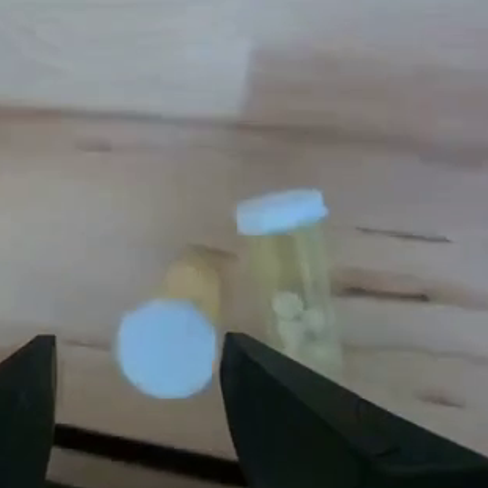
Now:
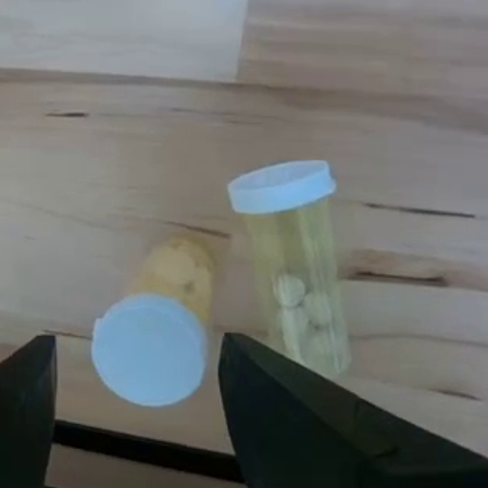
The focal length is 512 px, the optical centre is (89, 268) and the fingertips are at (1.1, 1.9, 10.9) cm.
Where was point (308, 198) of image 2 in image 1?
[304, 221]
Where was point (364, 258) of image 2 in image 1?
[355, 276]
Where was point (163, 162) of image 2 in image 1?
[178, 189]
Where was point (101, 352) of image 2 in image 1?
[122, 345]
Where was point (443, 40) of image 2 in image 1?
[420, 88]
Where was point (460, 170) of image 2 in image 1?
[438, 199]
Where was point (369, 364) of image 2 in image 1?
[360, 373]
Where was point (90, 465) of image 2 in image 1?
[104, 469]
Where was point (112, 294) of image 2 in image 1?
[127, 307]
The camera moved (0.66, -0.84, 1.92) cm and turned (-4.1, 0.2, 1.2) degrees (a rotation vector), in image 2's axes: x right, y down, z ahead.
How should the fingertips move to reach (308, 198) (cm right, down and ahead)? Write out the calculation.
Same point in image 1: (304, 221)
Lens distortion: small
Without the rotation = (304, 221) rotated by (4.1, -0.2, -1.2) degrees = (303, 179)
Parallax in y = 179 - 198 = -19 px
Pixels from centre = 179 - 268 = -89 px
Depth = (focal length · move down - pixels from centre · move ahead) / parallax = (512 · (-0.84) - (-89) · 1.92) / (-19) = (-430.08 - (-170.88)) / (-19) = -259.2 / (-19) = 13.6 cm
Right of the camera = (x - centre x) · depth / focal length = (308 - 89) · 13.6 / 512 = 5.8 cm
Down from the camera = (y - centre y) · depth / focal length = (198 - 268) · 13.6 / 512 = -1.9 cm
From the fingertips = (right, down, depth) - fingertips = (5.8, -1.9, 13.6) - (1.1, 1.9, 10.9) = (4.7, -3.8, 2.7) cm
Would the fingertips close on that exact spot? no
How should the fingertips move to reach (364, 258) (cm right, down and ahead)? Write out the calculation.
Same point in image 1: (355, 276)
Lens distortion: small
Without the rotation = (355, 276) rotated by (4.1, -0.2, -1.2) degrees = (353, 234)
Parallax in y = 234 - 258 = -24 px
Pixels from centre = 234 - 268 = -34 px
Depth = (focal length · move down - pixels from centre · move ahead) / parallax = (512 · (-0.84) - (-34) · 1.92) / (-24) = (-430.08 - (-65.28)) / (-24) = -364.8 / (-24) = 15.2 cm
Right of the camera = (x - centre x) · depth / focal length = (364 - 89) · 15.2 / 512 = 8.2 cm
Down from the camera = (y - centre y) · depth / focal length = (258 - 268) · 15.2 / 512 = -0.3 cm
From the fingertips = (right, down, depth) - fingertips = (8.2, -0.3, 15.2) - (1.1, 1.9, 10.9) = (7.1, -2.2, 4.3) cm
Would the fingertips close on that exact spot? no
